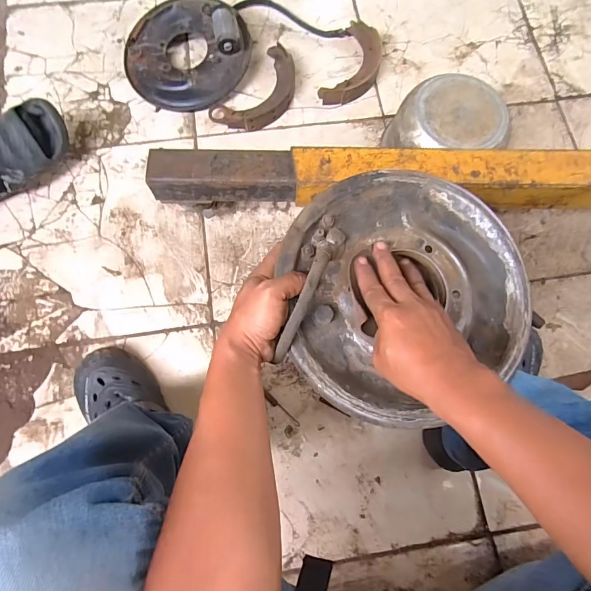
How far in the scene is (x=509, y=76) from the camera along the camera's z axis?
0.87 m

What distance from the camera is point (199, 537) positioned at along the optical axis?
0.26m

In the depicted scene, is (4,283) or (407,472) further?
(4,283)

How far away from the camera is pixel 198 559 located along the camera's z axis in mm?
248

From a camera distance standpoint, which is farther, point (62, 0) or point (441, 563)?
point (62, 0)

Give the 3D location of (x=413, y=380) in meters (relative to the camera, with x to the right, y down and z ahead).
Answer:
(0.099, 0.071, 0.329)

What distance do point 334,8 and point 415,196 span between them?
29.04 inches

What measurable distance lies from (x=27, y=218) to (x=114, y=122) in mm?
261

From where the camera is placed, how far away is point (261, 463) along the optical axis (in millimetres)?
311

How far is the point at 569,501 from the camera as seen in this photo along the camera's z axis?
24.6 cm

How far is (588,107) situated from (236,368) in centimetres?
98.7

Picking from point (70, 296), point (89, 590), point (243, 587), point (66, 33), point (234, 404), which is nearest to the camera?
point (89, 590)

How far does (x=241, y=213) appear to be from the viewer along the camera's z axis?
771 mm

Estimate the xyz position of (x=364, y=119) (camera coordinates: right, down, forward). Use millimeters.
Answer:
(148, -375, 836)

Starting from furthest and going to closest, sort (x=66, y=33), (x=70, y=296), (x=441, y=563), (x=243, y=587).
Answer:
1. (x=66, y=33)
2. (x=70, y=296)
3. (x=441, y=563)
4. (x=243, y=587)

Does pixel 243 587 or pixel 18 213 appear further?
pixel 18 213

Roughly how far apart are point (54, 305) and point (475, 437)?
0.72m

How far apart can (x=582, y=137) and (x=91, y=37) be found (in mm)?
1091

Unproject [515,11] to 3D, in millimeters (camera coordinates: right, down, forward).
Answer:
(515, -665, 919)

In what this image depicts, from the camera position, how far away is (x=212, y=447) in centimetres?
30.1

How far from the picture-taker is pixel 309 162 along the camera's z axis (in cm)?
61.5

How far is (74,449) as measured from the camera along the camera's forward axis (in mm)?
349

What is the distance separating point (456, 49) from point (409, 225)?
70.3 cm
